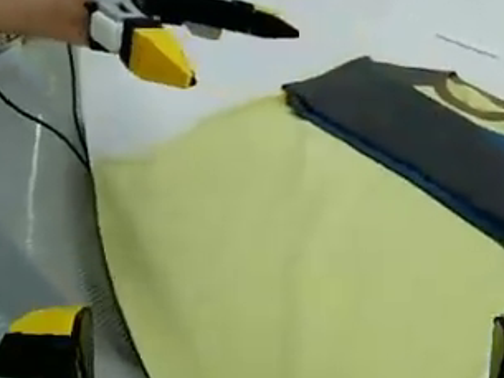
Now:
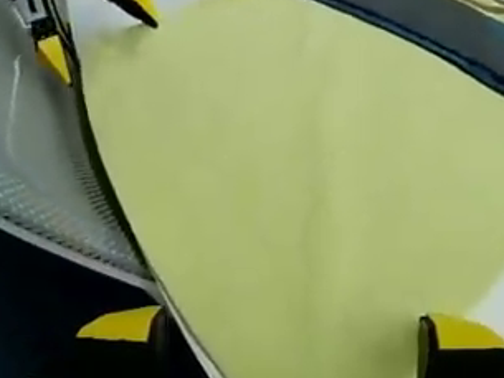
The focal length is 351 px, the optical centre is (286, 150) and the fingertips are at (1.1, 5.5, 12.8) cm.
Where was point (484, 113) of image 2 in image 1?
[458, 261]
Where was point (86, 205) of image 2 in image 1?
[108, 344]
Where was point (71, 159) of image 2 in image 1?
[90, 288]
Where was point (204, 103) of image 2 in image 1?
[201, 251]
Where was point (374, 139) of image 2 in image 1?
[348, 295]
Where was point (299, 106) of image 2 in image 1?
[285, 258]
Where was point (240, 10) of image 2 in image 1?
[239, 135]
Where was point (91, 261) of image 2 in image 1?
out of view
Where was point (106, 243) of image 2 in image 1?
out of view
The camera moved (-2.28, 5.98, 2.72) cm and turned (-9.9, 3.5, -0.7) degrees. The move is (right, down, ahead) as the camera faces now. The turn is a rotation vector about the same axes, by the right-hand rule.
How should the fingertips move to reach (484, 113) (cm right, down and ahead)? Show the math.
Same point in image 1: (458, 261)
Lens distortion: too large to triangulate
Estimated depth ≈ 18.6 cm
Right of the camera ≈ 11.9 cm
Down from the camera ≈ -2.3 cm
From the fingertips = (right, down, depth) - fingertips = (11.9, -2.3, 18.6) - (1.1, 5.5, 12.8) = (10.8, -7.8, 5.8) cm
Between the fingers? no
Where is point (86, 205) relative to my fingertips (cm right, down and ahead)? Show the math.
Same point in image 1: (108, 344)
Lens distortion: too large to triangulate
Estimated depth ≈ 15.8 cm
Right of the camera ≈ -10.3 cm
Down from the camera ≈ 2.8 cm
From the fingertips = (right, down, depth) - fingertips = (-10.3, 2.8, 15.8) - (1.1, 5.5, 12.8) = (-11.4, -2.7, 3.0) cm
Between the fingers? no
